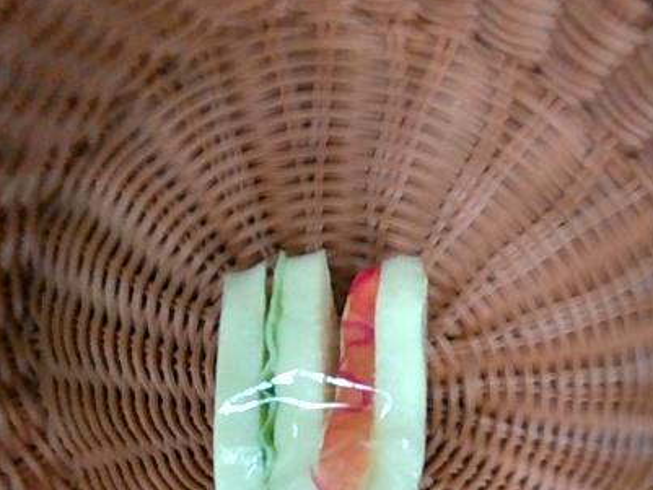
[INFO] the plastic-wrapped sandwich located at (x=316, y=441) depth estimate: 13.3 centimetres
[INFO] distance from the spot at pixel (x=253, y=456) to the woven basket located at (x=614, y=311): 11.2 centimetres
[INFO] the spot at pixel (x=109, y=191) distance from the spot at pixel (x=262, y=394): 9.5 centimetres
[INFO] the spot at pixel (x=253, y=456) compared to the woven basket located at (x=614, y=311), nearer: the spot at pixel (x=253, y=456)
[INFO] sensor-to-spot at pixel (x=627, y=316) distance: 17.7 centimetres
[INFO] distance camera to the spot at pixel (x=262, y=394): 14.0 centimetres
